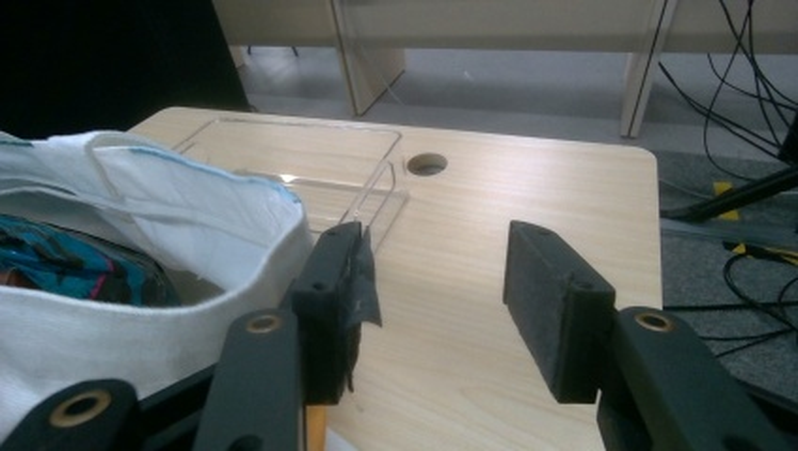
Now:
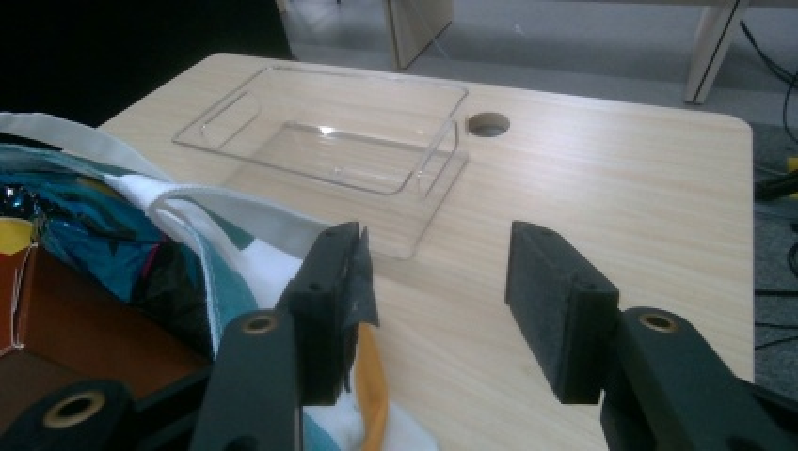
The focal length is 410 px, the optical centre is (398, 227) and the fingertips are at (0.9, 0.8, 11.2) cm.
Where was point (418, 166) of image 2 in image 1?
[354, 205]
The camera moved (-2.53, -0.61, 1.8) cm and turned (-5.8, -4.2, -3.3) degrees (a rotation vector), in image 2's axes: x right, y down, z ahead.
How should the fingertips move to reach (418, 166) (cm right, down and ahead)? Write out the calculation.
Same point in image 1: (354, 205)
Lens distortion: small
Corrected for the turn = (354, 205) rotated by (5.8, 4.2, 3.3) degrees = (386, 162)
Disparity in x = 386 - 418 = -32 px
Pixels from centre = 386 - 398 = -12 px
Depth = (focal length * move right - pixels from centre * move ahead) / disparity = (410 * (-2.53) - (-12) * 1.8) / (-32) = (-1037.3 - (-21.6)) / (-32) = -1015.7 / (-32) = 31.7 cm
Right of the camera = (x - centre x) * depth / focal length = (418 - 398) * 31.7 / 410 = 1.5 cm
Down from the camera = (y - centre y) * depth / focal length = (166 - 227) * 31.7 / 410 = -4.7 cm
Offset = (right, down, depth) - fingertips = (1.5, -4.7, 31.7) - (0.9, 0.8, 11.2) = (0.6, -5.5, 20.5) cm
Would the fingertips close on that exact spot? no
